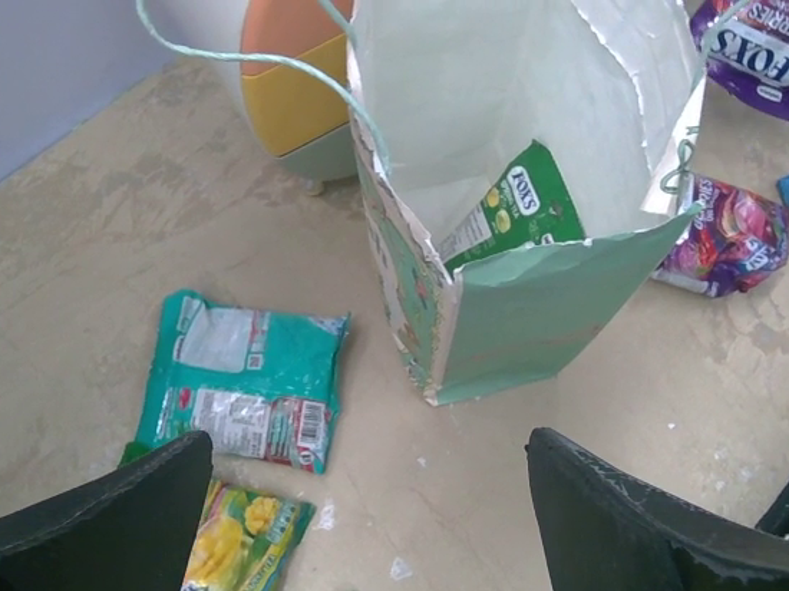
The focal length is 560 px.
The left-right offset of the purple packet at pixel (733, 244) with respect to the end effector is 28.7 cm to the right.
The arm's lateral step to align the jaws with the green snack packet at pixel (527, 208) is 10.6 cm to the right.
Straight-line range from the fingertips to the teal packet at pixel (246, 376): 31.2 cm.
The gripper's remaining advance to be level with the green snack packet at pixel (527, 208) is 27.8 cm.
